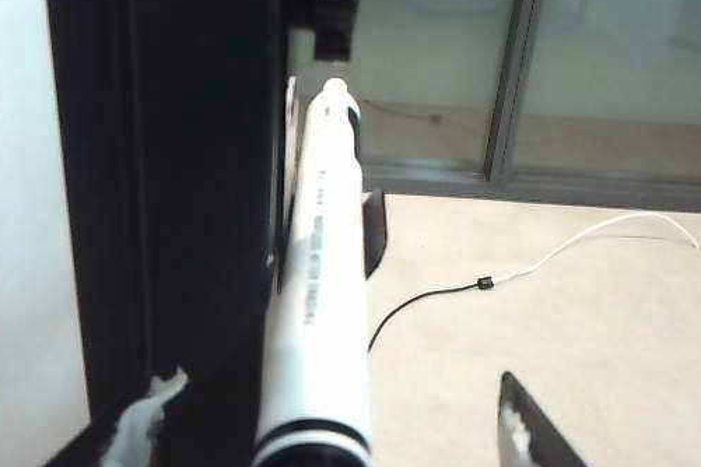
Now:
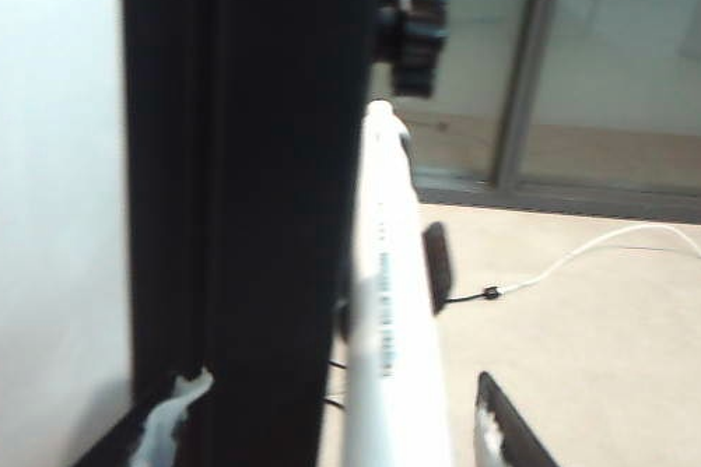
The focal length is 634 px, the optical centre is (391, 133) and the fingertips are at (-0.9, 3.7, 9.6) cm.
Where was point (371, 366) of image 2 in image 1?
[296, 315]
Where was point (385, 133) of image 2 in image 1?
[334, 107]
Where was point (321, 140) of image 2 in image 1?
[240, 102]
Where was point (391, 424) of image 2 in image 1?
[307, 365]
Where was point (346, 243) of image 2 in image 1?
[275, 203]
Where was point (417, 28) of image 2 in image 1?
out of view
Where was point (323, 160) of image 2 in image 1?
[244, 121]
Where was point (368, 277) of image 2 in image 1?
[303, 238]
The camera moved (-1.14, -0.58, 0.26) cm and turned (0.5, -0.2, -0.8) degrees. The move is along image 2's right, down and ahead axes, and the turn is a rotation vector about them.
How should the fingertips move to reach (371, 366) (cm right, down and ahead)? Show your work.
Match in image 1: (296, 315)
Lens distortion: small
Without the rotation = (296, 315) rotated by (-0.5, 0.2, 0.8) degrees = (295, 320)
Parallax in x = 295 − 371 = -76 px
Pixels from centre = 295 − 391 = -96 px
Depth = (focal length × move right − pixels from centre × move ahead) ÷ parallax = (634 × (-1.14) − (-96) × 0.26) ÷ (-76) = (-722.76 − (-24.96)) ÷ (-76) = -697.8 ÷ (-76) = 9.2 cm
Right of the camera = (x − centre x) × depth ÷ focal length = (371 − 391) × 9.2 ÷ 634 = -0.3 cm
Down from the camera = (y − centre y) × depth ÷ focal length = (366 − 133) × 9.2 ÷ 634 = 3.4 cm
Offset = (right, down, depth) − fingertips = (-0.3, 3.4, 9.2) − (-0.9, 3.7, 9.6) = (0.6, -0.3, -0.4) cm
Would the fingertips close on that exact spot? yes
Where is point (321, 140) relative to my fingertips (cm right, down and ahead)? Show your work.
Match in image 1: (240, 102)
Lens distortion: small
Without the rotation = (240, 102) rotated by (-0.5, 0.2, 0.8) degrees = (243, 105)
Parallax in x = 243 − 321 = -78 px
Pixels from centre = 243 − 391 = -148 px
Depth = (focal length × move right − pixels from centre × move ahead) ÷ parallax = (634 × (-1.14) − (-148) × 0.26) ÷ (-78) = (-722.76 − (-38.48)) ÷ (-78) = -684.28 ÷ (-78) = 8.8 cm
Right of the camera = (x − centre x) × depth ÷ focal length = (321 − 391) × 8.8 ÷ 634 = -1.0 cm
Down from the camera = (y − centre y) × depth ÷ focal length = (140 − 133) × 8.8 ÷ 634 = 0.1 cm
Offset = (right, down, depth) − fingertips = (-1.0, 0.1, 8.8) − (-0.9, 3.7, 9.6) = (-0.1, -3.6, -0.8) cm
Would the fingertips close on that exact spot? no
